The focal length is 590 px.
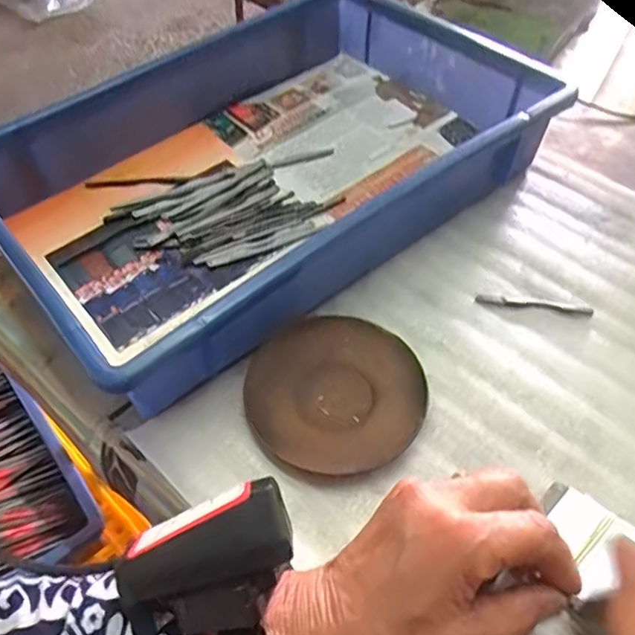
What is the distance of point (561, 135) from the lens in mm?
557

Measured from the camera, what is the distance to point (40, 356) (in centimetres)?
41.9

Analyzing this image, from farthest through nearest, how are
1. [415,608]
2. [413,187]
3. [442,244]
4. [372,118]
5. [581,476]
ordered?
1. [372,118]
2. [442,244]
3. [413,187]
4. [581,476]
5. [415,608]

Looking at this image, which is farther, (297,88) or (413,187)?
(297,88)

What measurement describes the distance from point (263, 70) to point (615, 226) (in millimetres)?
356

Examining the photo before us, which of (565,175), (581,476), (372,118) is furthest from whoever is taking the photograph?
(372,118)

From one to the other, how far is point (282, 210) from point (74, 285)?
17.9 cm

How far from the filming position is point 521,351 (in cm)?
41.1

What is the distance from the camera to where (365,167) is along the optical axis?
532mm

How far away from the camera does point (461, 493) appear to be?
24.9cm

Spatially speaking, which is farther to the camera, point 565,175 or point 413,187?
point 565,175

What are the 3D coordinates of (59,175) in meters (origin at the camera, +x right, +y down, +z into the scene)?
(-0.227, -0.124, 0.513)

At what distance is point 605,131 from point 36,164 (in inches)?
20.21

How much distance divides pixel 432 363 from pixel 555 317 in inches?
4.08

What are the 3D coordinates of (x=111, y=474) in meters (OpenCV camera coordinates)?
(-0.136, 0.104, 0.379)

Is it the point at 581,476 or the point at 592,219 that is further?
the point at 592,219

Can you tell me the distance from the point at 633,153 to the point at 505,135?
0.175m

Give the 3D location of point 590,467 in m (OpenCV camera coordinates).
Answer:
(0.164, 0.091, 0.358)

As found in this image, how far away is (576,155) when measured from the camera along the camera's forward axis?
1.787 feet

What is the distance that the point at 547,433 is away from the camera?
37.1cm

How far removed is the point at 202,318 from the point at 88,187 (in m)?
0.262

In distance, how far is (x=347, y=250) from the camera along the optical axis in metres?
0.408

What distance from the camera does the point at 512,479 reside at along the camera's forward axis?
25.8 cm
